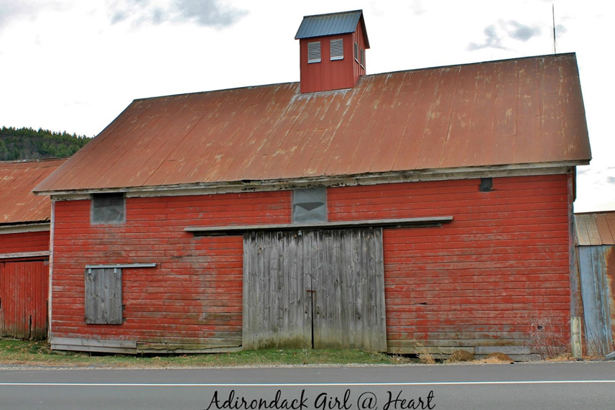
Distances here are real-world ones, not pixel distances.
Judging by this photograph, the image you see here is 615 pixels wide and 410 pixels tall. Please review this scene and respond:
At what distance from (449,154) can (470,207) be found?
1320mm

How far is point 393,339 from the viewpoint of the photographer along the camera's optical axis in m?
14.6

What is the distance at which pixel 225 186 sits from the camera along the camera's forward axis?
16.0 m

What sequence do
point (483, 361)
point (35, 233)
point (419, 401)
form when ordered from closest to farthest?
point (419, 401), point (483, 361), point (35, 233)

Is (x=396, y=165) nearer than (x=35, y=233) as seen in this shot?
Yes

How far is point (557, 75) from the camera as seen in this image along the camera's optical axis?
17318 mm

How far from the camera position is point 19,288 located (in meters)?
19.3

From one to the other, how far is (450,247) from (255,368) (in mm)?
5084

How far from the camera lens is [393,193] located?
14895 mm

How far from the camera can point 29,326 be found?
19069 millimetres

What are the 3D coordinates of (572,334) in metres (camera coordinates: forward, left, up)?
(13.51, -5.37, -2.62)

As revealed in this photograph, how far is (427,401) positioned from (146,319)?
1071 centimetres

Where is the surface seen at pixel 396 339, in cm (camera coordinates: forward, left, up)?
(1458, -195, -294)

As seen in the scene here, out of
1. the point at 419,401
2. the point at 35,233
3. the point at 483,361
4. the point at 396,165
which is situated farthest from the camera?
the point at 35,233

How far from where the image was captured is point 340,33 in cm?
2090

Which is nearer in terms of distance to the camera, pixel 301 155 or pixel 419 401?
pixel 419 401

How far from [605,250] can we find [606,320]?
1.39 metres

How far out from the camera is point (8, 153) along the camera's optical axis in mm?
62950

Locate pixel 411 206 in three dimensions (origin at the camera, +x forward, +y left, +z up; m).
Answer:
(14.72, -2.29, -0.02)

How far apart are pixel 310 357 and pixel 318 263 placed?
2.33m

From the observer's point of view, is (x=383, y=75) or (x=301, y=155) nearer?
(x=301, y=155)

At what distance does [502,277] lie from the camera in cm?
1404

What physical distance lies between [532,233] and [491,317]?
1.96m
